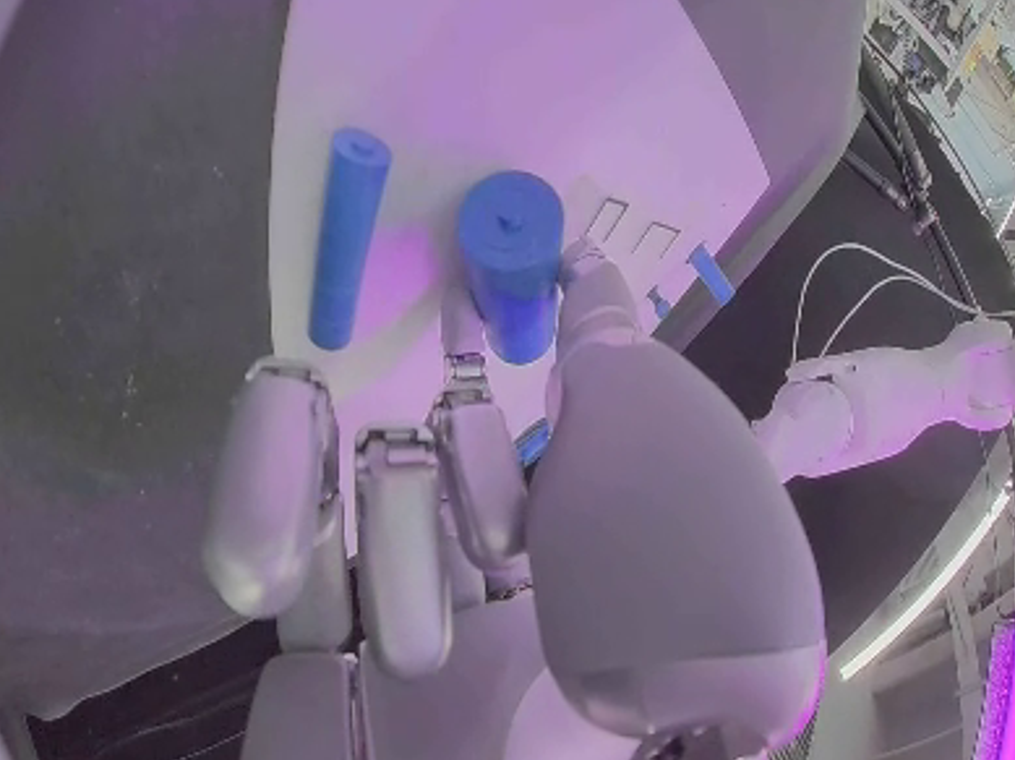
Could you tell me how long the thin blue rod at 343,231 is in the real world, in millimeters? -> Approx. 48 millimeters.
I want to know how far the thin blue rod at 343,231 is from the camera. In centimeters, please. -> Approx. 7.1 centimeters.
